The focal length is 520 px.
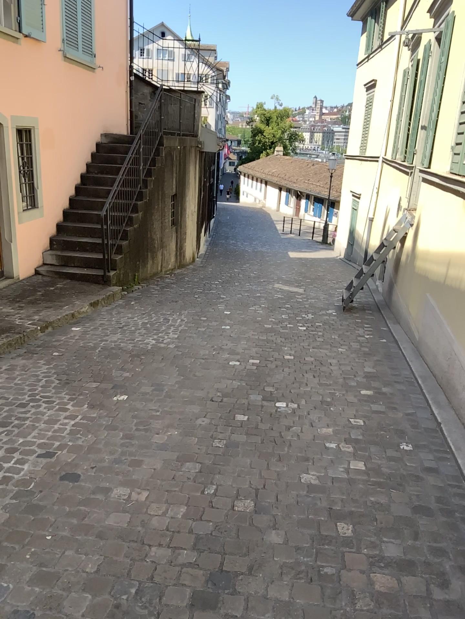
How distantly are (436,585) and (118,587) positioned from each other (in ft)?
3.91

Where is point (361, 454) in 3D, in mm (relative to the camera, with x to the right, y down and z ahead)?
(737, 852, 2990)

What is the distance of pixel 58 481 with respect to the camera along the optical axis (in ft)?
8.51

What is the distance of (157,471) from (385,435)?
4.80 feet

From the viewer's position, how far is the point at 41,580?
1922 millimetres

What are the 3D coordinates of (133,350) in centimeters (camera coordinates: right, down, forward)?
(-94, 40, 486)

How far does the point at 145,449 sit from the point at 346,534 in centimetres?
123

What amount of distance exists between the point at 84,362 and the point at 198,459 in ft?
6.45

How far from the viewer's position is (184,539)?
2180mm

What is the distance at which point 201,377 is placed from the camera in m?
4.21

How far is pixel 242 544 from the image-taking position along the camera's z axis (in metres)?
2.16

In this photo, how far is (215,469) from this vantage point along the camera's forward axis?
9.07 feet

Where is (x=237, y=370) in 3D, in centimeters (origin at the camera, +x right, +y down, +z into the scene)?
(3, 53, 442)

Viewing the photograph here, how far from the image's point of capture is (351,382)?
422cm

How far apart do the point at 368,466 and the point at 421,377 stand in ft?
5.79

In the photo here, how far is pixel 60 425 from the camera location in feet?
10.6

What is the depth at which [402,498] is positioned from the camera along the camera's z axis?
2545 millimetres

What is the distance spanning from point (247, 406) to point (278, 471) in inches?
35.7
